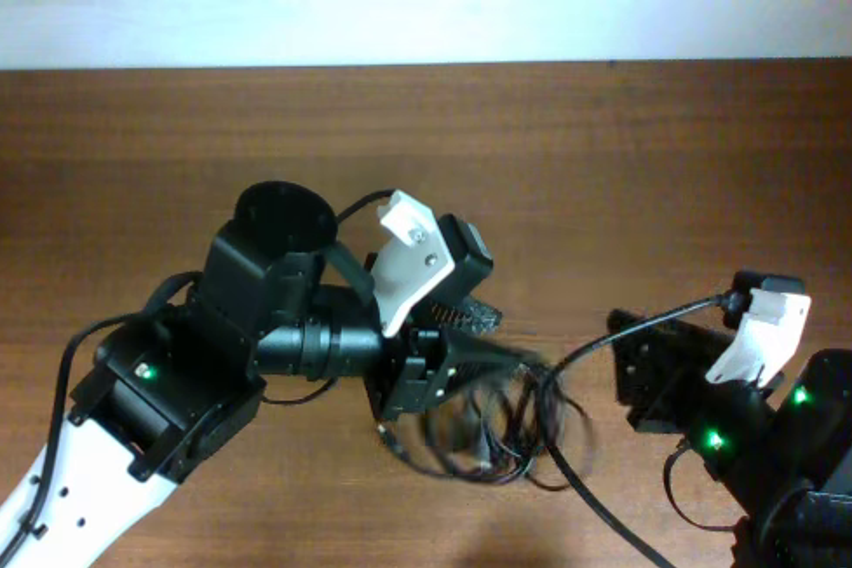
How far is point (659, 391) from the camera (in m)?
0.550
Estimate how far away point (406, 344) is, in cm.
47.4
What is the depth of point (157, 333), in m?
0.444
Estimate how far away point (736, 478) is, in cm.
51.4
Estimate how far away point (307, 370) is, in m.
0.492
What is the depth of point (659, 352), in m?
0.561
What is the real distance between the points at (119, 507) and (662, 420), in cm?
38.6
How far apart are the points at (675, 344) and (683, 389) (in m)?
0.032
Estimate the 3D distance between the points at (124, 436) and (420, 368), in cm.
17.5
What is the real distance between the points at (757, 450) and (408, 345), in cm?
23.9
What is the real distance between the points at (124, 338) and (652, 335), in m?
0.374
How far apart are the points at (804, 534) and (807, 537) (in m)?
0.004
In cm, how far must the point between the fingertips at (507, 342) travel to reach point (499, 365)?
2.5
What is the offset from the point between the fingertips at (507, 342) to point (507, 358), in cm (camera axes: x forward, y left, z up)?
-2.5, 0.6, -0.9
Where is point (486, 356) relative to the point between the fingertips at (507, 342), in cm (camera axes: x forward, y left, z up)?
-3.6, 2.2, -0.8
